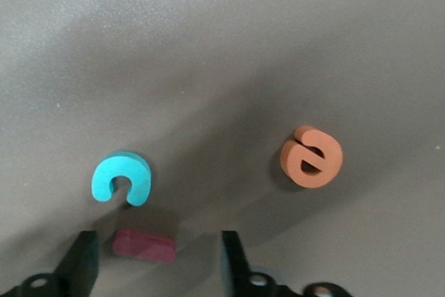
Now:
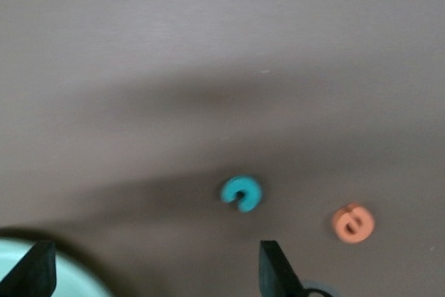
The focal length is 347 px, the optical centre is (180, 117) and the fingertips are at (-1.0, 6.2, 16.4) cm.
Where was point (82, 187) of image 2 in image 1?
out of view
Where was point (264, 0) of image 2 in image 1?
out of view
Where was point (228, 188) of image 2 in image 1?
[95, 180]
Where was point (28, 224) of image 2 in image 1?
out of view
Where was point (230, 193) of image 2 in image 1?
[101, 186]
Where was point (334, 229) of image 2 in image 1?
[287, 172]
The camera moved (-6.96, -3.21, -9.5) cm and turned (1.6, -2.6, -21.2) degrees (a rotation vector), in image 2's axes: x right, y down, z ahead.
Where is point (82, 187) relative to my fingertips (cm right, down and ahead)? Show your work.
Match in image 1: out of view, so can't triangulate
Depth: about 25.0 cm
Right of the camera = (x - centre x) * depth / focal length = (82 - 180) * 25.0 / 347 = -7.1 cm
Down from the camera = (y - centre y) * depth / focal length = (187 - 117) * 25.0 / 347 = 5.0 cm
Offset = (right, down, depth) - fingertips = (-7.1, 5.0, 25.0) - (-1.0, 6.2, 16.4) = (-6.1, -1.2, 8.6) cm
Would closing now pinch that exact spot? no
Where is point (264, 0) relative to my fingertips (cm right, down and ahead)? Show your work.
Match in image 1: out of view, so can't triangulate
Depth: about 22.2 cm
Right of the camera = (x - centre x) * depth / focal length = (264 - 180) * 22.2 / 347 = 5.4 cm
Down from the camera = (y - centre y) * depth / focal length = (0 - 117) * 22.2 / 347 = -7.5 cm
Offset = (right, down, depth) - fingertips = (5.4, -7.5, 22.2) - (-1.0, 6.2, 16.4) = (6.4, -13.7, 5.8) cm
Would closing now pinch that exact spot? no
